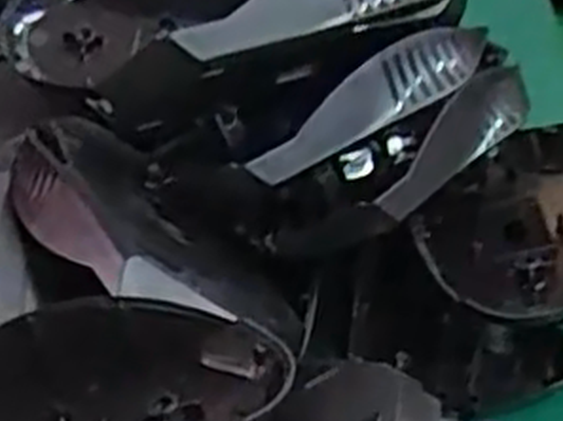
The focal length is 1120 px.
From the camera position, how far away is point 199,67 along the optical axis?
27.9 cm

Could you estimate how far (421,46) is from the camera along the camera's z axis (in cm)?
31.3

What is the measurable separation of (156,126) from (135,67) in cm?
3.8

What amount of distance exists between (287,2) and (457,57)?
0.181ft

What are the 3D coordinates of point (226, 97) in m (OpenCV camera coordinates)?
(-0.014, -0.030, 0.302)

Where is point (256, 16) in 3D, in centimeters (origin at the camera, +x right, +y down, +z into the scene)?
(-0.6, -4.8, 28.5)

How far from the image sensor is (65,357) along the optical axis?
0.250 metres

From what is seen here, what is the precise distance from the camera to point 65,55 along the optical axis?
38.4 centimetres

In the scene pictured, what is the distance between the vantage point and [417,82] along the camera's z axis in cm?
30.7

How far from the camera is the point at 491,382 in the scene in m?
0.312

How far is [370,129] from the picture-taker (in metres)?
0.305

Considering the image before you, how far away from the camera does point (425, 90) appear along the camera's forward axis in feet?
1.013

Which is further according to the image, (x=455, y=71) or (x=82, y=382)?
(x=455, y=71)

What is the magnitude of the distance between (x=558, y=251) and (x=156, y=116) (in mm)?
114

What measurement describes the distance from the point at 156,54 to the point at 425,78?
76 millimetres

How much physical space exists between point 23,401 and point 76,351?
18mm

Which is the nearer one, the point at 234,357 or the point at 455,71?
the point at 234,357

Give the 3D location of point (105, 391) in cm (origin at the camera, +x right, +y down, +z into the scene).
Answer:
(-3.9, 4.0, 24.8)

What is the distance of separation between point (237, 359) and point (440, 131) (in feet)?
0.356

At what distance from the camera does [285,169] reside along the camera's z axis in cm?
29.5
